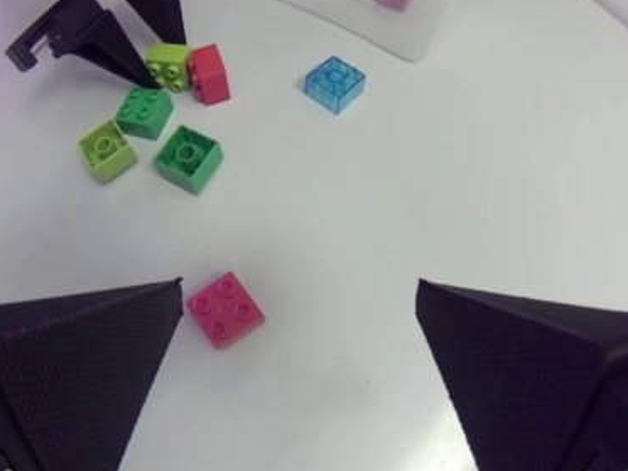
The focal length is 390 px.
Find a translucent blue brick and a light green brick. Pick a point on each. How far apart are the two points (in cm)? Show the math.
Translucent blue brick: at (336, 78), depth ≈ 26.6 cm
Light green brick: at (107, 151), depth ≈ 23.3 cm
Difference in the image plane ≈ 16.4 cm
Depth difference = 26.6 - 23.3 = 3.3 cm
Distance = sqrt(difference in the image plane^2 + depth difference^2) = sqrt(16.4^2 + 3.3^2) = 16.7 cm
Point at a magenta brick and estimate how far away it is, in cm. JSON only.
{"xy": [223, 309], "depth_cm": 19.3}
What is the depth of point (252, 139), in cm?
26.3
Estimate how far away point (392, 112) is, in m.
0.278
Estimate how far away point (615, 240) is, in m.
0.235
